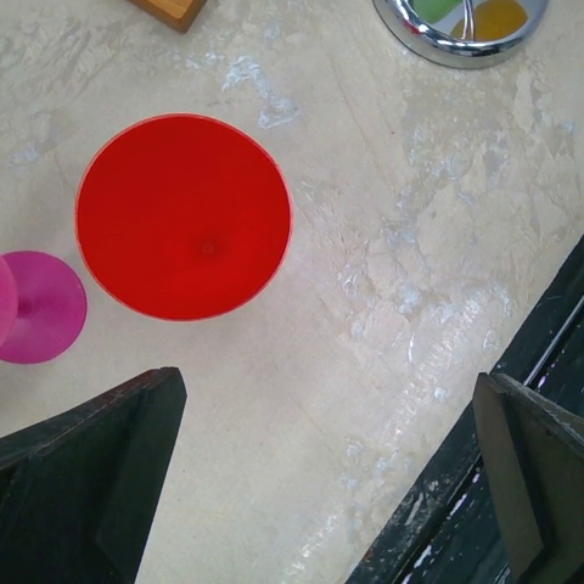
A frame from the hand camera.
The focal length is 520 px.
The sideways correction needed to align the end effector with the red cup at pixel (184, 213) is 8.3 cm to the left.
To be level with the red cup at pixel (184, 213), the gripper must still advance 13.9 cm.
